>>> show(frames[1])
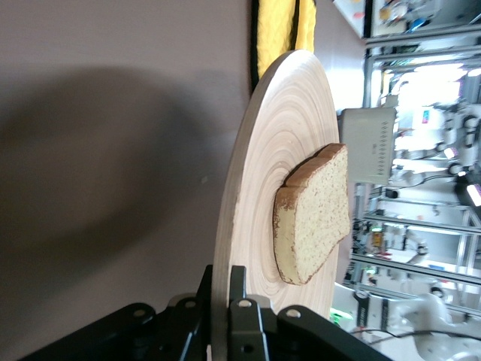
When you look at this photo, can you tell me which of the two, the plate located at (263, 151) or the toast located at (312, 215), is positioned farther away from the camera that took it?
toast
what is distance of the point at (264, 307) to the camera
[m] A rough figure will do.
0.12
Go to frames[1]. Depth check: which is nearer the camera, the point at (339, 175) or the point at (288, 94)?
point at (288, 94)
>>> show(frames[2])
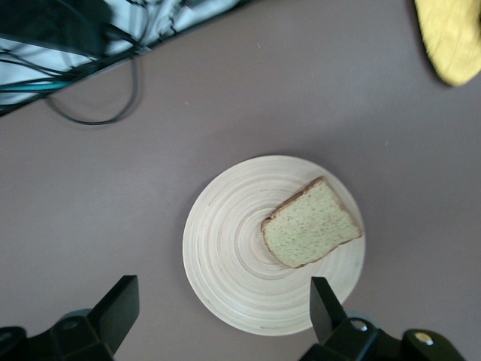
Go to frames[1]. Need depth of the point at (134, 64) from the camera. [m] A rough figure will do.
0.22
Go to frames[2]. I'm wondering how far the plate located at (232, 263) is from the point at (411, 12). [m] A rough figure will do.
0.53
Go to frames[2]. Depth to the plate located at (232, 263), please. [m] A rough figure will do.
0.50
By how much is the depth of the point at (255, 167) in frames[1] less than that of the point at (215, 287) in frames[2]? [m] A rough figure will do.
0.30
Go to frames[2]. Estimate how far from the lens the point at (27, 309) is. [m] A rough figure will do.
0.49
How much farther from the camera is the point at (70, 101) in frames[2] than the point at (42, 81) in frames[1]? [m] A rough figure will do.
0.31
